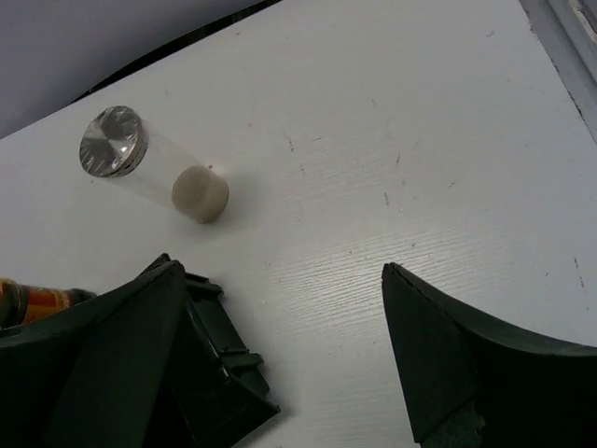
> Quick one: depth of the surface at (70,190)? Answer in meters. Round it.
0.55 m.
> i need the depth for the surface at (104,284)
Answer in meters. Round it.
0.48 m.
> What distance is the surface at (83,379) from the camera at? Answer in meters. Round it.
0.08 m.
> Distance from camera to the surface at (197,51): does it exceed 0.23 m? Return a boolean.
True
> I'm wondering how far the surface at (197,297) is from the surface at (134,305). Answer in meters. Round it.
0.27 m.
